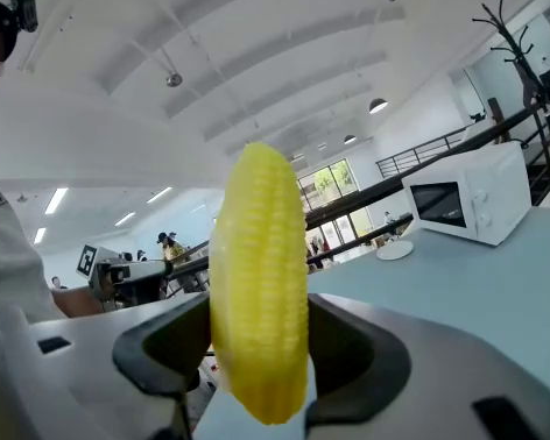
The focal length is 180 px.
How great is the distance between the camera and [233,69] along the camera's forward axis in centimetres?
252.0

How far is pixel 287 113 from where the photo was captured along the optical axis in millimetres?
4784

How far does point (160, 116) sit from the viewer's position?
104.88 inches

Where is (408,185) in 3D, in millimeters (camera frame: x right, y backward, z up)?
(594, -678, 142)

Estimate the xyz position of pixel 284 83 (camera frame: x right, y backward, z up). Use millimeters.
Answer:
(284, -3532, 3269)

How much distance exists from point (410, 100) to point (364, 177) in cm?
376.1

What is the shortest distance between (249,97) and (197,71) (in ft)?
5.183

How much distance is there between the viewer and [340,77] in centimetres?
376.2

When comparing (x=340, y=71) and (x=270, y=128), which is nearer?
(x=340, y=71)

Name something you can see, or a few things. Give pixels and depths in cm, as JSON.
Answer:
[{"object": "corn cob", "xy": [259, 293], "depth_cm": 8.1}]

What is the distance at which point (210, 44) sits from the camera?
72.47 inches

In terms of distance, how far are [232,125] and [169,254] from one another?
3.497 meters

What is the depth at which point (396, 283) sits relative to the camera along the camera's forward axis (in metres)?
0.493

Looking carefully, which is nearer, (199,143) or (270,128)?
(199,143)

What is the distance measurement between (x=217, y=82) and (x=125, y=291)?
12.084ft

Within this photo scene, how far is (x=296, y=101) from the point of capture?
4.342 meters

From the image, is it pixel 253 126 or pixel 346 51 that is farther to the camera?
pixel 253 126

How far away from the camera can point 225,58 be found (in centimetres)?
224.4
